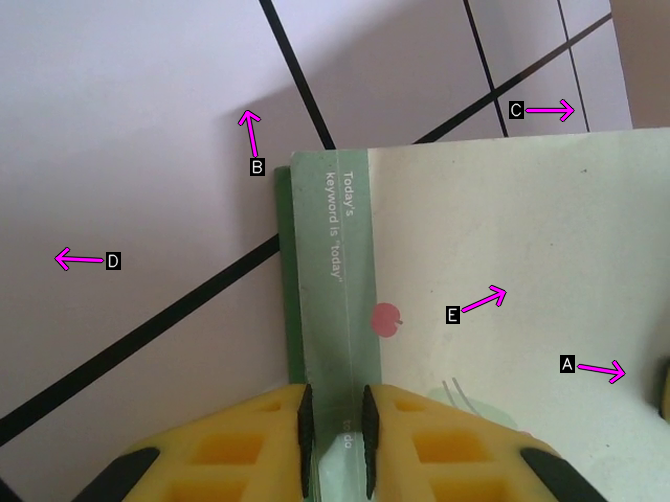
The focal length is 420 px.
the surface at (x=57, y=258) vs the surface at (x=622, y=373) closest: the surface at (x=57, y=258)
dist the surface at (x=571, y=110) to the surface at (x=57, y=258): 10.2in
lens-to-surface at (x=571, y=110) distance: 9.2in
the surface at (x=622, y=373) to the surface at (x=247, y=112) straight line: 4.5in
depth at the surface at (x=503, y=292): 3.8in
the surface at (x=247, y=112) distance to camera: 4.0in
